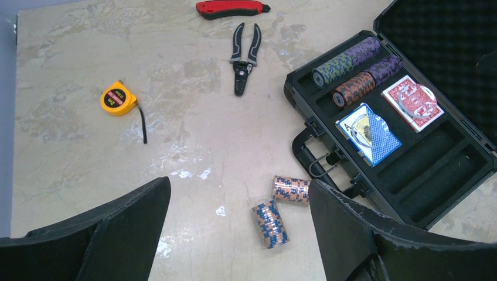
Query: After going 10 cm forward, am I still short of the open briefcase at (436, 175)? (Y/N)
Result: Y
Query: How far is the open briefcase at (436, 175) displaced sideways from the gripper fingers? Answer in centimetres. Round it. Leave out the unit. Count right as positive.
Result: 32
